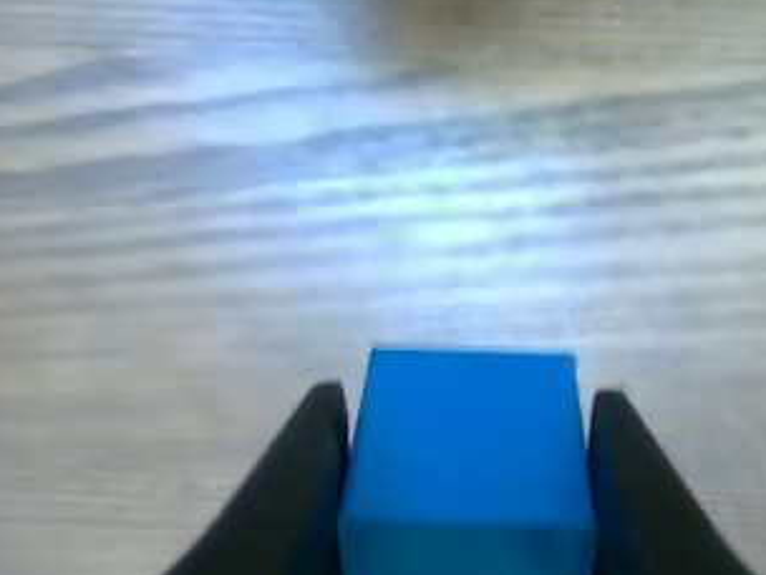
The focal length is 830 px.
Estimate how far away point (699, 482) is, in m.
0.244
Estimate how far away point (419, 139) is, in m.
0.202
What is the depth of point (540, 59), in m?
0.193
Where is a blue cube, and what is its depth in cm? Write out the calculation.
Location: (467, 508)
Edges: (346, 490), (588, 490)
Span in pixels = 588 − 346 = 242 px
Real span ≈ 2.3 cm
Depth = focal length × real span ÷ span in pixels = 830 × 2.3 ÷ 242 = 7.9 cm
